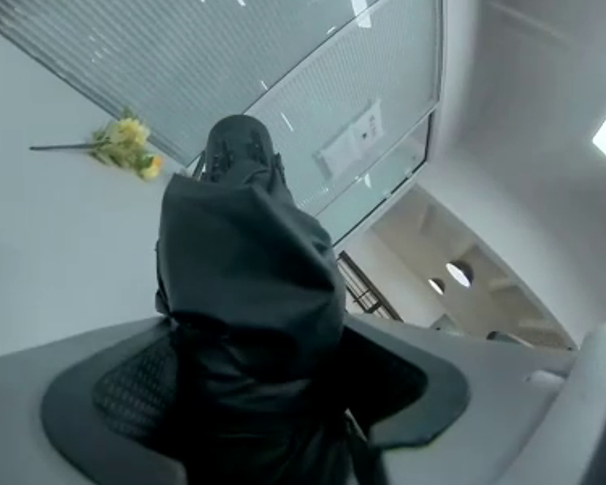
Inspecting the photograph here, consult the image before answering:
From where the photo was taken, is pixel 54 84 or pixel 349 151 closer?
pixel 54 84

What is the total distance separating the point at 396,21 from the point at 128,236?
1437 millimetres

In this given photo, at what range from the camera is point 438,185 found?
272.1 cm

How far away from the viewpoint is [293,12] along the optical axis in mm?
622

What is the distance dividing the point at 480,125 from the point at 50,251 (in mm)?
3901

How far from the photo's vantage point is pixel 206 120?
0.765 metres

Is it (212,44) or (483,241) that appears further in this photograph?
(483,241)

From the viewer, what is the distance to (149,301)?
11.99 inches

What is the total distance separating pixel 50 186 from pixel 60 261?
5.19 inches

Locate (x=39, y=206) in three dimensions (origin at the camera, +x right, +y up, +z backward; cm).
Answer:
(-33.2, 3.2, -20.2)

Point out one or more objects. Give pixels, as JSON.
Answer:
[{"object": "umbrella", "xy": [244, 306]}]

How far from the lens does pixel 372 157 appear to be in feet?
5.692

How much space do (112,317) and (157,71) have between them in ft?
2.311

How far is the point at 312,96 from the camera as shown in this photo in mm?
975

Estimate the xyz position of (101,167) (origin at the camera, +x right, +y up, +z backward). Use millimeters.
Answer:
(-401, 139, -369)

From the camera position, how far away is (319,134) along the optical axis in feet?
3.956

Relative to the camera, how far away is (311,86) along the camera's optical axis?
3.042 feet
